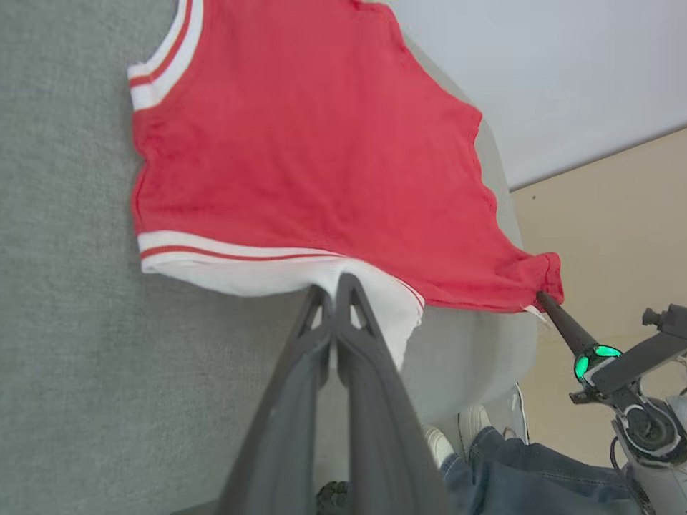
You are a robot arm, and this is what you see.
The front-to-back separation from the spot at pixel x=179, y=368 back to the spot at pixel x=332, y=104 is 9.7 centimetres.
The depth of the spot at pixel x=316, y=238 is 22.2 centimetres.
The spot at pixel x=310, y=132 sits deeper in the scene than the spot at pixel x=212, y=169, by 5.5 centimetres.
The range from the camera to the spot at pixel x=680, y=134 is 109.3 centimetres.
